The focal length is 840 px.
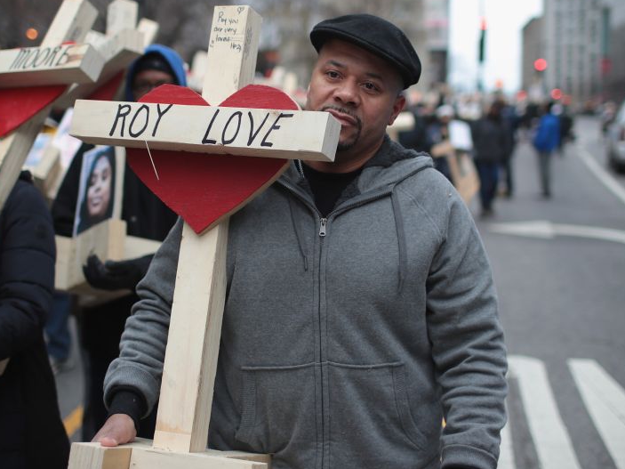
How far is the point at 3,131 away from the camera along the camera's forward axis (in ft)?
8.77

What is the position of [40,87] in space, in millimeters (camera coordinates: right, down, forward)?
(-889, -479, 2706)

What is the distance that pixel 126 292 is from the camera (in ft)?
11.2

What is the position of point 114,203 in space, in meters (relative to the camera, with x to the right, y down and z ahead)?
(-0.86, -0.13, 3.60)

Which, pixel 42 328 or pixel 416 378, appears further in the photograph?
pixel 42 328

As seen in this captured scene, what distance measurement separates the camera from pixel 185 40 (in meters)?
45.0

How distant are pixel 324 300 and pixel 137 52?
4.81 feet

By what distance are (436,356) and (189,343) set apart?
643mm

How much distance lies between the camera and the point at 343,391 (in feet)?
6.72

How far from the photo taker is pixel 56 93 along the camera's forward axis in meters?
2.67

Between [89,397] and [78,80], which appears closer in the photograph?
[78,80]

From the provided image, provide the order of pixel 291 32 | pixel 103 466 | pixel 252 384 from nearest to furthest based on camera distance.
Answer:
pixel 103 466
pixel 252 384
pixel 291 32

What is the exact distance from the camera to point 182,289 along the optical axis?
199cm

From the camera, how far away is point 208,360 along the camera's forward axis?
1968 millimetres

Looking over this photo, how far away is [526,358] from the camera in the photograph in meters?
6.75

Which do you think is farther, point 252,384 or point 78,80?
point 78,80

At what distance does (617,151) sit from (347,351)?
2127cm

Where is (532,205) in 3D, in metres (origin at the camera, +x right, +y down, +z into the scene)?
(4.23, -0.57, 16.37)

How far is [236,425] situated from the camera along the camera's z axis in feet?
7.00

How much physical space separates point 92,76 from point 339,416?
1305mm

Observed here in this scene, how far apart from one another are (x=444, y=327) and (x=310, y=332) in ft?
1.13

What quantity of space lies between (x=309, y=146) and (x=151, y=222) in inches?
76.9

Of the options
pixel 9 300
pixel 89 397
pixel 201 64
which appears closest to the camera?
pixel 9 300
